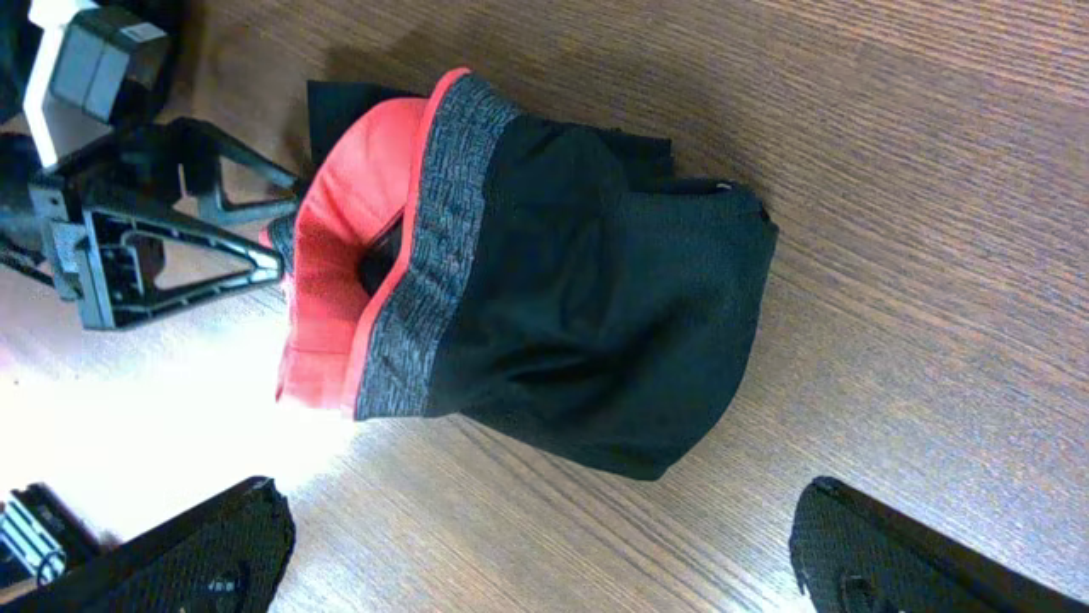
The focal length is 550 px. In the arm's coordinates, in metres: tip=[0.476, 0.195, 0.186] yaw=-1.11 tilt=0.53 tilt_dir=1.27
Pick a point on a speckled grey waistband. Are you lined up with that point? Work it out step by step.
Speckled grey waistband: pixel (473, 116)
Spot straight below the gripper: (682, 365)
Offset right in the image ≈ -0.091 m
Offset up in the image ≈ 0.108 m
Image right, in the arm's axes = (cos(yaw), sin(yaw)) = (cos(-1.11), sin(-1.11)) = (0.445, -0.896)
Image up, in the arm's axes = (-sin(yaw), cos(yaw)) = (0.896, 0.445)
Move = offset right × image right + offset up × image up = -0.091 × (0.445, -0.896) + 0.108 × (0.896, 0.445) = (0.056, 0.130) m
Goal = tip + move = (0.476, 0.195) + (0.056, 0.130) = (0.532, 0.325) m
Distance to move = √(0.056² + 0.130²) = 0.142 m
Lined up (within 0.02 m)? 0.142 ≥ 0.02, so no
